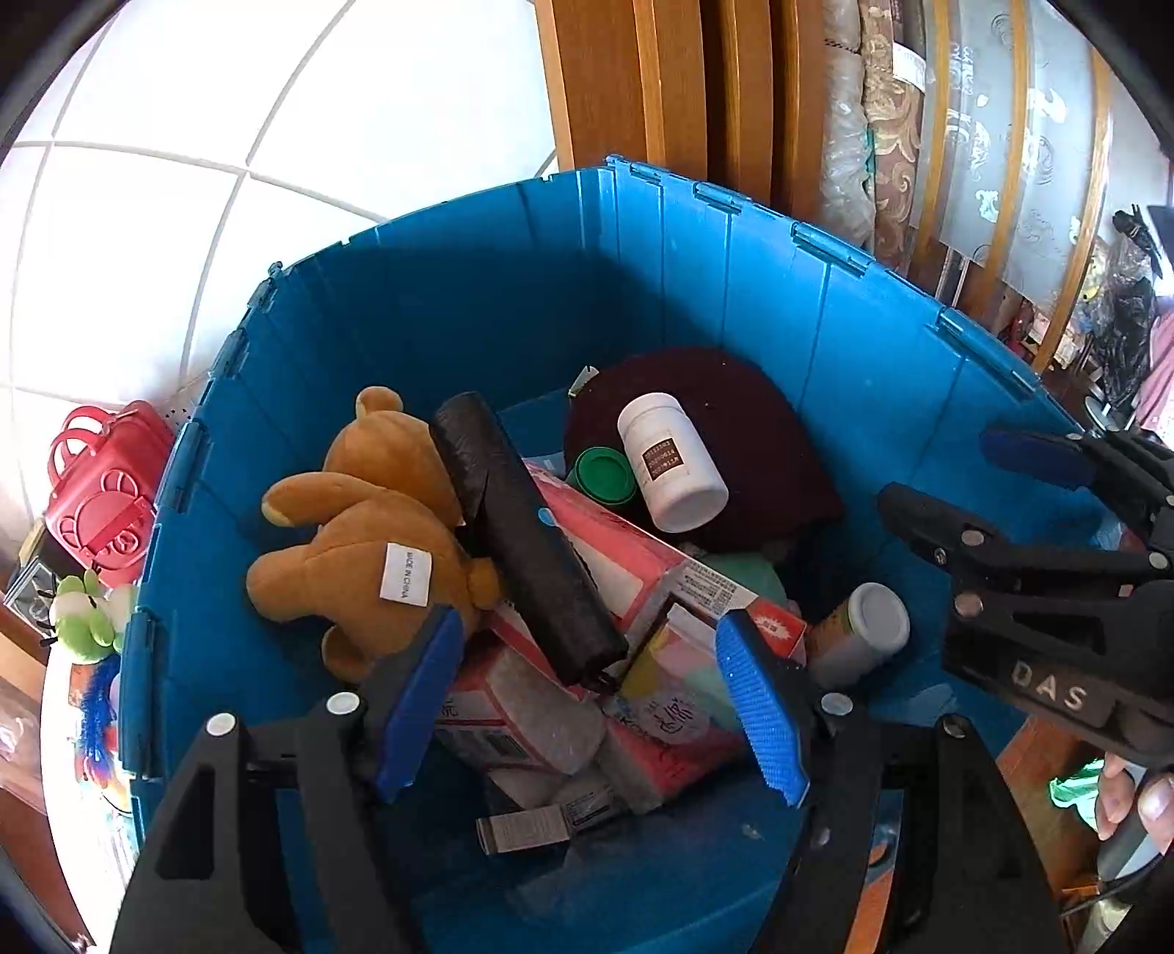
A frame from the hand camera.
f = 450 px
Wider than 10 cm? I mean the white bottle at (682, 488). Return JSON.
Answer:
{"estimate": false}
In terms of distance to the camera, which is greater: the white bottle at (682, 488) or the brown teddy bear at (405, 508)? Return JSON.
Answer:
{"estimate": "white bottle"}
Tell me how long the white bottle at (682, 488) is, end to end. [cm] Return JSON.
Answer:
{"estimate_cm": 8.8}
